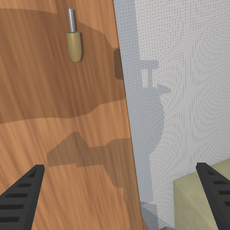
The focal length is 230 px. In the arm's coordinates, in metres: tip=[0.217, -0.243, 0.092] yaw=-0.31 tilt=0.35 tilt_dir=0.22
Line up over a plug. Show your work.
Plug: pixel (73, 39)
Going straight down, the gripper lands at: (89, 111)
Error right in the image ~ -0.013 m
Error up in the image ~ 0.069 m
Image right, in the arm's axes = (cos(yaw), sin(yaw)) = (cos(-0.31), sin(-0.31)) = (0.952, -0.305)
Image up, in the arm's axes = (-sin(yaw), cos(yaw)) = (0.305, 0.952)
Move = error right * image right + error up * image up = -0.013 * (0.952, -0.305) + 0.069 * (0.305, 0.952) = (0.009, 0.070) m
New position = tip + move = (0.217, -0.243) + (0.009, 0.070) = (0.226, -0.173) m
Length of the move = sqrt(0.009**2 + 0.070**2) = 0.071 m
Lined up before the move (within 0.02 m)? 0.071 >= 0.02, so no
